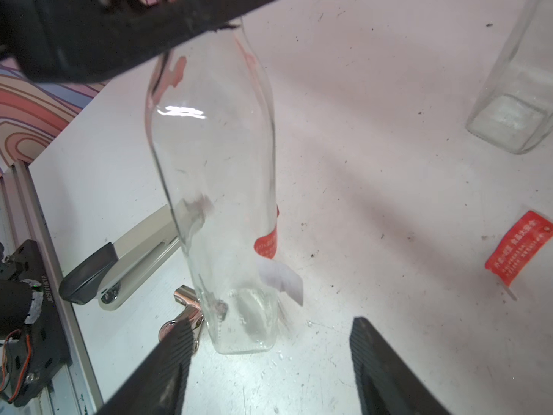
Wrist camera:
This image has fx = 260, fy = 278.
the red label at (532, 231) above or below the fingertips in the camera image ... above
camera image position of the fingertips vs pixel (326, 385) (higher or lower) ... higher
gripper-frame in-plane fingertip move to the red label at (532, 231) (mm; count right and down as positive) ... +200, +29
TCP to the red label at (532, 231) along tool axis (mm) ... 102
